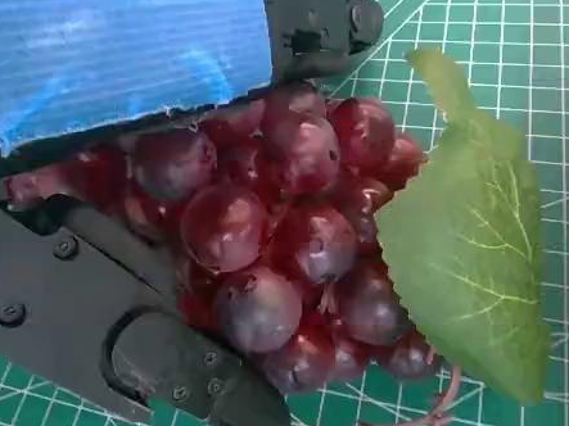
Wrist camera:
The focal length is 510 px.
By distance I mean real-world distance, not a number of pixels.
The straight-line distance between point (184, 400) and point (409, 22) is 174 mm.
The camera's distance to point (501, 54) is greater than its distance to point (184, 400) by 93 mm.
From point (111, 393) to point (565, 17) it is 203 mm.
